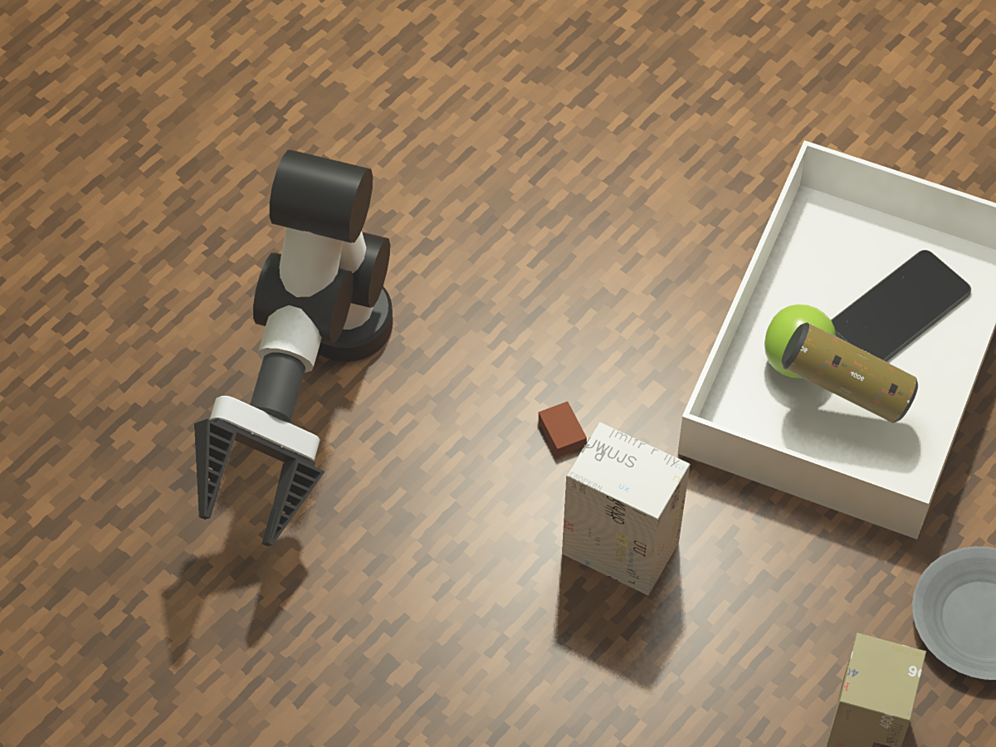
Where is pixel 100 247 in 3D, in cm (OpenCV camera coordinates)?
(-43.5, -13.7, 268.0)

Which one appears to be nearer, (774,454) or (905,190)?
(774,454)

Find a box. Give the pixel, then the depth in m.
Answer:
[876,694], 2.262 m

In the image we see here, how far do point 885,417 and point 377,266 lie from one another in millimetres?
541

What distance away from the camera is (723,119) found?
9.117 feet

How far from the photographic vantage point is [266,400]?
2.390 meters

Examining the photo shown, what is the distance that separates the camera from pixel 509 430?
256.0 cm

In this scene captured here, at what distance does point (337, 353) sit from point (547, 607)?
14.28 inches

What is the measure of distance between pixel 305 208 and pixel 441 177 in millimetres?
419

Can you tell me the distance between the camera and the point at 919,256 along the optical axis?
8.746 feet

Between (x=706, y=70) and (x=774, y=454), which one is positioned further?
(x=706, y=70)

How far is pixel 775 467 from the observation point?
2.491 m

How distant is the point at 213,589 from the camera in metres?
2.459

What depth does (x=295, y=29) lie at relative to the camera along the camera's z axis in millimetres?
2845

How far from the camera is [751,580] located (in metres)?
2.468

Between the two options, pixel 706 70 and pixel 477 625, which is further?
pixel 706 70

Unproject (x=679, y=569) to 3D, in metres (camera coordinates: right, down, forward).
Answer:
(0.183, 0.198, 2.474)

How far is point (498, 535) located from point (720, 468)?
0.242 m
